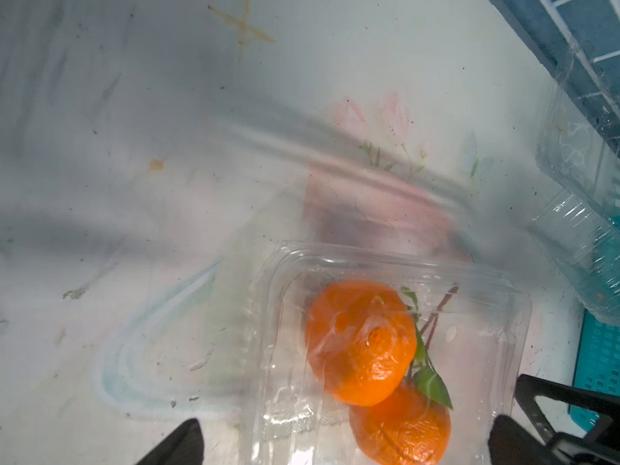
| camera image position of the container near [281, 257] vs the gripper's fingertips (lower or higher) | higher |
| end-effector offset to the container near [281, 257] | 3.7 cm left, 1.1 cm up, 8.6 cm forward |
